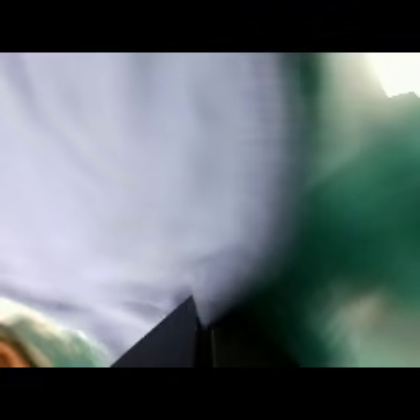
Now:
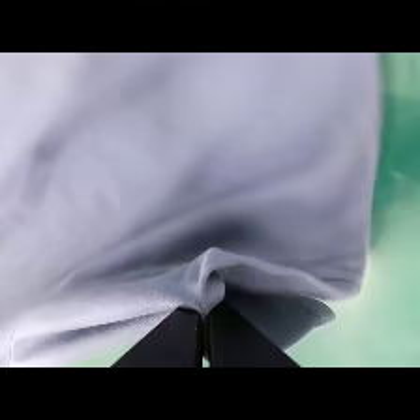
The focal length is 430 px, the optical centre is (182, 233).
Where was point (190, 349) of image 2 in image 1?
on the gripper
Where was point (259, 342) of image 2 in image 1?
on the gripper
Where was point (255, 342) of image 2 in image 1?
on the gripper
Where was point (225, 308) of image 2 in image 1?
on the gripper
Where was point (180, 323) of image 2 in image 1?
on the gripper
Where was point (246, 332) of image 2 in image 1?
on the gripper
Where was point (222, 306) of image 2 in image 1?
on the gripper
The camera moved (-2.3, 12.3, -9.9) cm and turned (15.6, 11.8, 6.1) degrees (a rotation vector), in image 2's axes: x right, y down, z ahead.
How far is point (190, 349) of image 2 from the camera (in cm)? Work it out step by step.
Same point in image 1: it moves with the camera, so can't triangulate
Depth ≈ 14.0 cm
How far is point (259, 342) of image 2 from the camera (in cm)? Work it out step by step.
Same point in image 1: it moves with the camera, so can't triangulate
Depth ≈ 14.1 cm
